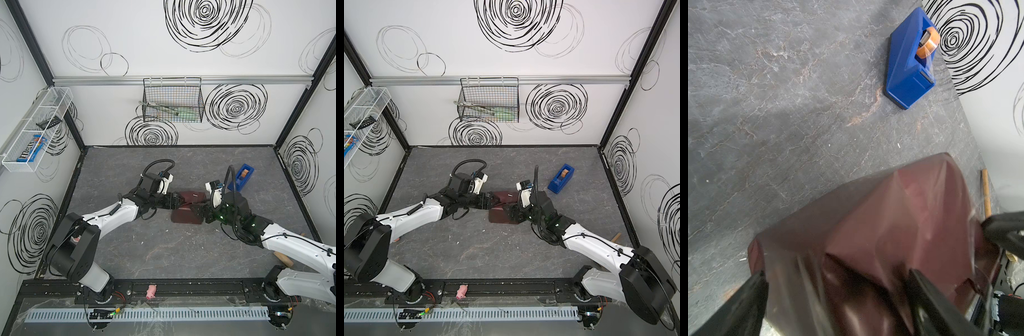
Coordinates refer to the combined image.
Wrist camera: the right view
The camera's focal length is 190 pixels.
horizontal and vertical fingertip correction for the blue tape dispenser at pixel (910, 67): 0.118 m right / 0.090 m up
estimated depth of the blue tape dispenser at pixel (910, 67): 0.304 m
